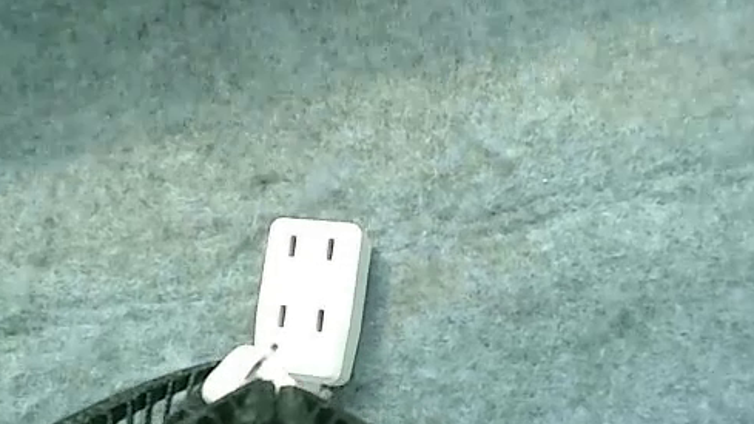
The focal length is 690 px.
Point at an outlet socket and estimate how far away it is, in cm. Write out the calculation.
Location: (313, 296)
Edge pixels: (259, 293), (363, 309)
Size in pixels = √((363 - 259)² + (309 - 293)²) = 105 px
Real size ≈ 3.2 cm
Distance from the camera = focal length · real size / size in pixels = 690 · 3.2 / 105 = 21.0 cm
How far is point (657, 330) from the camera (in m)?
0.22
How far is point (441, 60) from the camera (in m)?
0.24
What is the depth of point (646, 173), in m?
0.23
